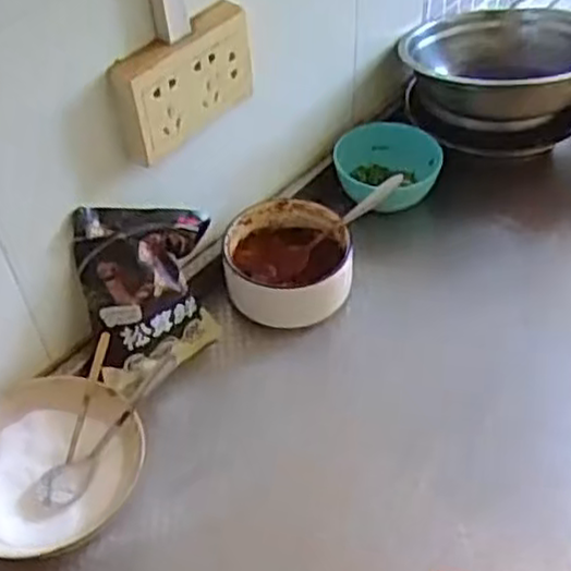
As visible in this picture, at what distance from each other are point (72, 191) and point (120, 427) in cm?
19.8

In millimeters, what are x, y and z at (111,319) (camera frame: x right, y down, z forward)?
(-153, 30, 683)

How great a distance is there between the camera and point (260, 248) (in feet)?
2.630

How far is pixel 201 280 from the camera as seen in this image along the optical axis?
0.775 m

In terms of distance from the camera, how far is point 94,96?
60.7 centimetres

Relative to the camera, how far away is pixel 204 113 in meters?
0.672

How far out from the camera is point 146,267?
67.3 centimetres

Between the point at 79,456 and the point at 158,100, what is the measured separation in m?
0.294

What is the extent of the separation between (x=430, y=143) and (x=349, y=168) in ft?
0.317

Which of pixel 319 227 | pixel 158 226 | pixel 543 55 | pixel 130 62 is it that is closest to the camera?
pixel 130 62

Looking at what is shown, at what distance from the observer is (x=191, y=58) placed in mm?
627

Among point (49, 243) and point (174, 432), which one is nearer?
point (49, 243)

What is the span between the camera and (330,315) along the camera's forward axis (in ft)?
2.585

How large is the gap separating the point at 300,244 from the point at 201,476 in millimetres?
261

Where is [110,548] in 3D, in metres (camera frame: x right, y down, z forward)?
(-0.144, 0.217, 0.630)

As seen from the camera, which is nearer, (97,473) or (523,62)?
(97,473)

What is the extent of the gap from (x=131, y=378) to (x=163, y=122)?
241 millimetres

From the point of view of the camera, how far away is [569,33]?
36.58 inches

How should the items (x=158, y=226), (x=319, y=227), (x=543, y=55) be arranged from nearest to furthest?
1. (x=158, y=226)
2. (x=319, y=227)
3. (x=543, y=55)

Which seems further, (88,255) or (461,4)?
(461,4)

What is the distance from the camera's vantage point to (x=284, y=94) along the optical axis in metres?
1.265

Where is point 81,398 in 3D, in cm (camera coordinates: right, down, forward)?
(-17.4, 9.6, 65.6)

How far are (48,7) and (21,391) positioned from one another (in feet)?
1.000
